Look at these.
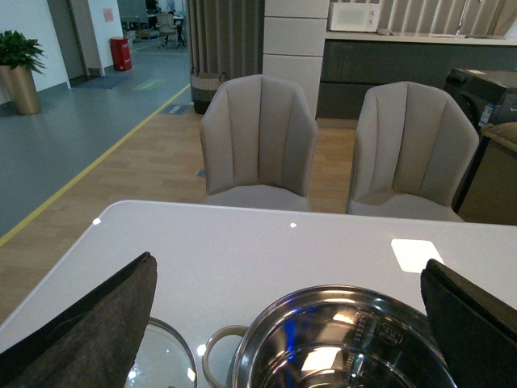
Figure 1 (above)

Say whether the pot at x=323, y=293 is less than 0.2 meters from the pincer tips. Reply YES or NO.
NO
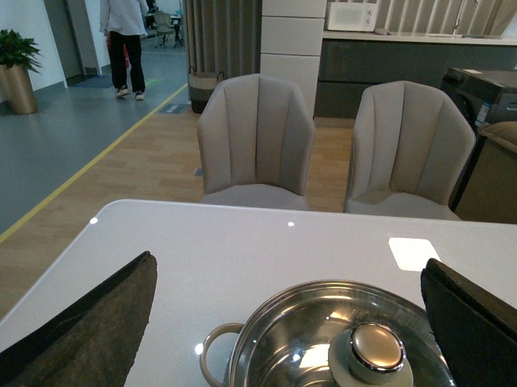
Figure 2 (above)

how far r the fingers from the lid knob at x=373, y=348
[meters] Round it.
0.22 meters
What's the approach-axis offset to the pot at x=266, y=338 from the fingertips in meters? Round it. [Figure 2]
0.15 meters
